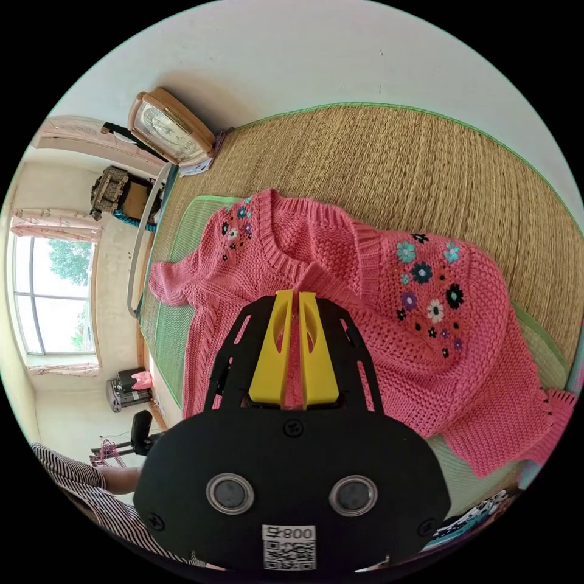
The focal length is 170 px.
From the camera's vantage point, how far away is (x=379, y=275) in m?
0.18

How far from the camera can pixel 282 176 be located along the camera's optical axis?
0.914ft

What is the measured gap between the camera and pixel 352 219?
189 mm

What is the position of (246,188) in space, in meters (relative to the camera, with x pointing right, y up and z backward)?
(-0.103, 0.240, -0.323)

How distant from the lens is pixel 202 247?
1.142ft

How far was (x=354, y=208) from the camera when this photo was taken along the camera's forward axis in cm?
21.7

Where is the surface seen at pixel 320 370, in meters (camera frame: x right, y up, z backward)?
(0.011, -0.031, -0.069)

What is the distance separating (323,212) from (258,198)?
0.443 feet

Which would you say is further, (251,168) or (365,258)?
(251,168)

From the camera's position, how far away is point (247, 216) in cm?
29.0

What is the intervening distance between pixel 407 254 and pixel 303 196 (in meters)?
0.19

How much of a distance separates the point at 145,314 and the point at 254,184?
845 millimetres

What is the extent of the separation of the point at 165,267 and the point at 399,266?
0.64 metres

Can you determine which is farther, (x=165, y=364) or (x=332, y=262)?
(x=165, y=364)

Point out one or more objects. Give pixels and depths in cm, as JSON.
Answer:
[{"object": "rough tan woven-straw mat", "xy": [389, 164], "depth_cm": 18.3}, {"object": "finer green woven mat", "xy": [166, 317], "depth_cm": 52.7}]

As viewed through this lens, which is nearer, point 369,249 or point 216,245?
point 369,249

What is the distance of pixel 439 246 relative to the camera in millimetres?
139

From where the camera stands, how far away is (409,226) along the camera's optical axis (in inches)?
7.06
